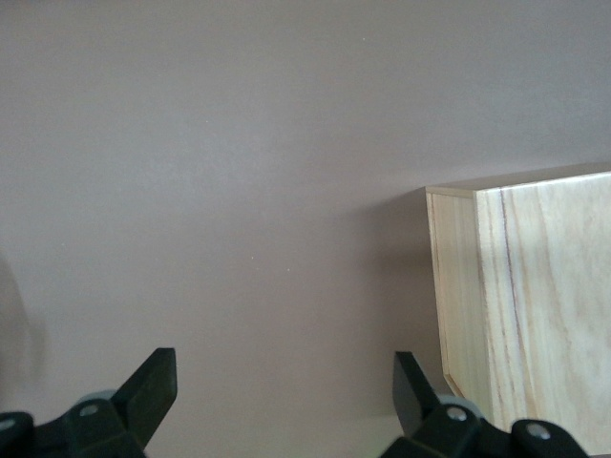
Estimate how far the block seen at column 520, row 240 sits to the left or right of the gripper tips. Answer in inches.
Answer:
9.8 in to the right, more or less.
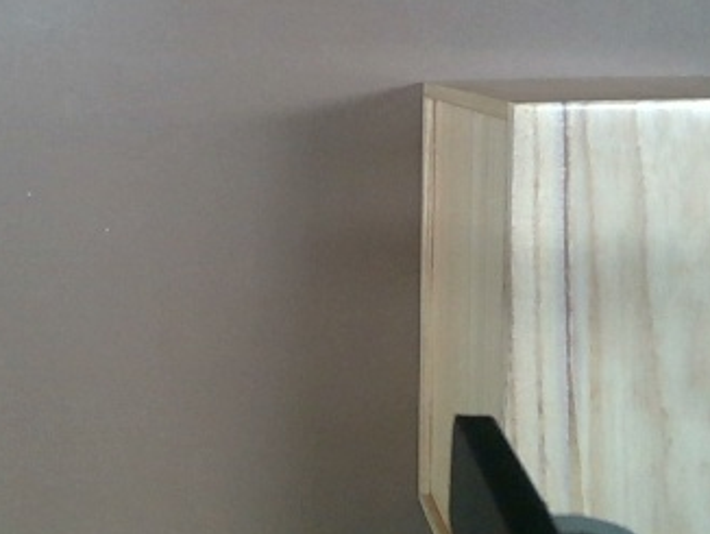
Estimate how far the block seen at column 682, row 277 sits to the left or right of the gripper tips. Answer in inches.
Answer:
9.6 in to the right, more or less.
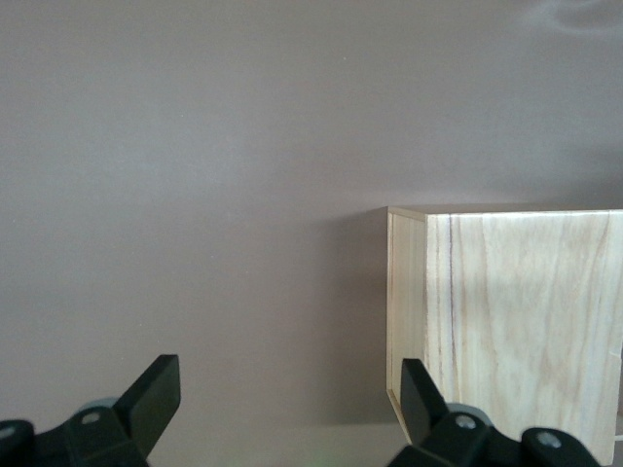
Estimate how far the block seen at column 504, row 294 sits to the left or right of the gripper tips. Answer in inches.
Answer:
9.7 in to the right, more or less.
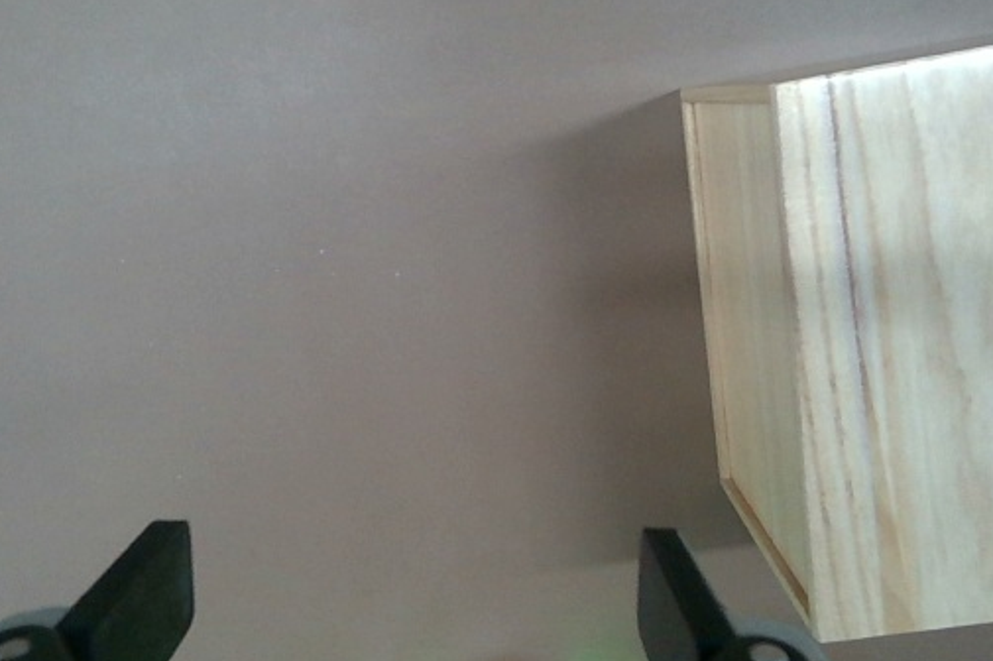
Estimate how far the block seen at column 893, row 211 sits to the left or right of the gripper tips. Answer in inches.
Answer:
9.5 in to the right, more or less.
